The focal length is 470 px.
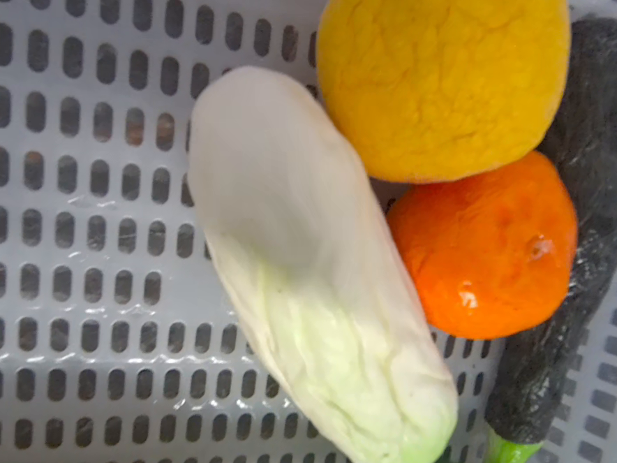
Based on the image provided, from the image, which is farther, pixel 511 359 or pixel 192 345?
pixel 511 359

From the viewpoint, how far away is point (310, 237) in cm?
11.8

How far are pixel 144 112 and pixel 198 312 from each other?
6.3cm

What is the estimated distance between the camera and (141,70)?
0.141 metres

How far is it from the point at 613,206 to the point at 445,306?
0.224ft

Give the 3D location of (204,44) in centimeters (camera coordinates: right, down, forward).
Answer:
(-3.3, -5.4, 14.7)

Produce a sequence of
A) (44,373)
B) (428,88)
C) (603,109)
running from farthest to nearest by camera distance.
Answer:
(603,109) > (44,373) > (428,88)

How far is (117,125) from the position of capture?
0.454 feet

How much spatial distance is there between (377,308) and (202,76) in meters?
0.086

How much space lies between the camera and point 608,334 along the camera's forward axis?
19.5 cm

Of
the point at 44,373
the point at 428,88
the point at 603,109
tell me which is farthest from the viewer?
the point at 603,109

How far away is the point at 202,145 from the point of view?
0.365ft

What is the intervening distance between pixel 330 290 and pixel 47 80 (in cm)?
9.8

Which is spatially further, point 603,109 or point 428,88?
point 603,109

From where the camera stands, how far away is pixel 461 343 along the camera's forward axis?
20.4 cm

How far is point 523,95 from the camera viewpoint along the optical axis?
12.0 centimetres

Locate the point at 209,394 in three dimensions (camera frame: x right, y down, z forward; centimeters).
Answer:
(-3.6, 5.4, 16.1)

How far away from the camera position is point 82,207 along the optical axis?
137 millimetres

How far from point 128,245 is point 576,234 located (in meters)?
0.140

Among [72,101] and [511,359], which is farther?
[511,359]

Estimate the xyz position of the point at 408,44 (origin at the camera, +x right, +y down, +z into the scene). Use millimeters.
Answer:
(21, -38, 113)

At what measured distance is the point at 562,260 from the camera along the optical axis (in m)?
0.155
